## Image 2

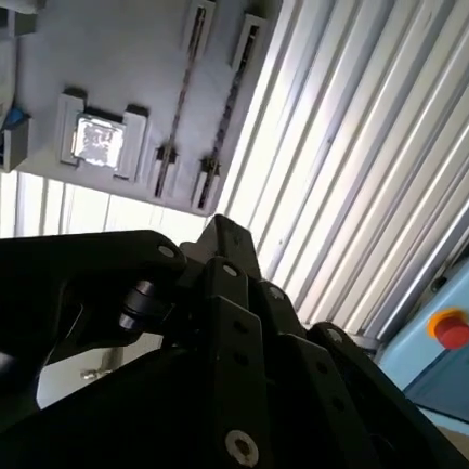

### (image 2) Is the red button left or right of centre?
right

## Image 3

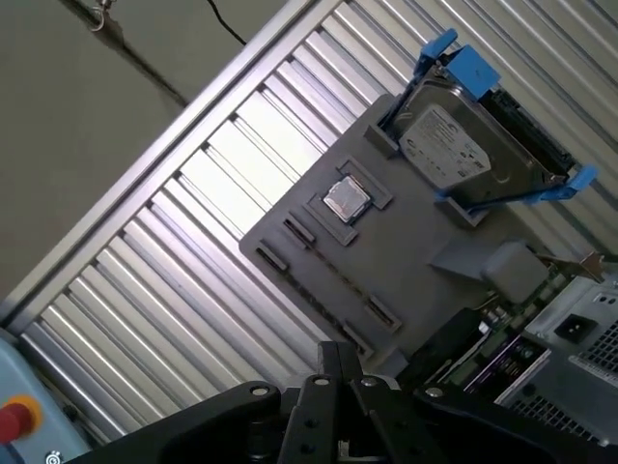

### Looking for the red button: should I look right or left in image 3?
left

